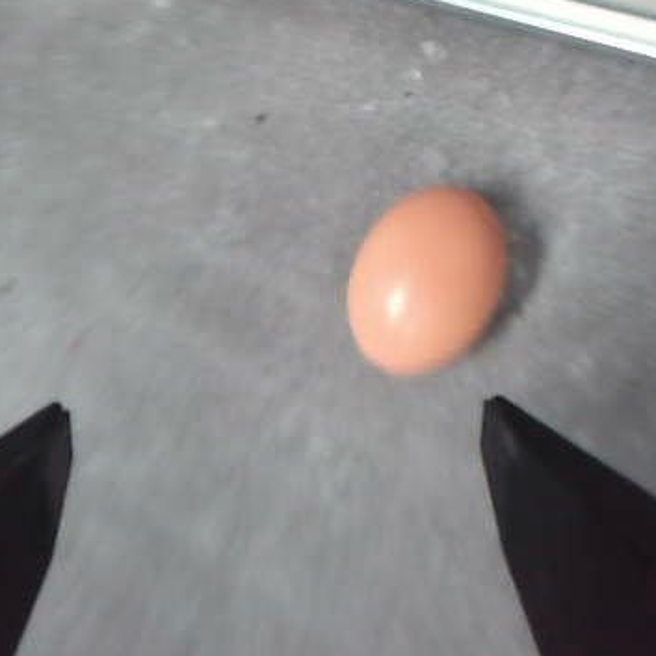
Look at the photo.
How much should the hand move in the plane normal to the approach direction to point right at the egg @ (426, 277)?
Shift 1.7 inches right and 1.1 inches down.
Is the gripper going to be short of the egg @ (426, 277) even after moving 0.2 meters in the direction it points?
No
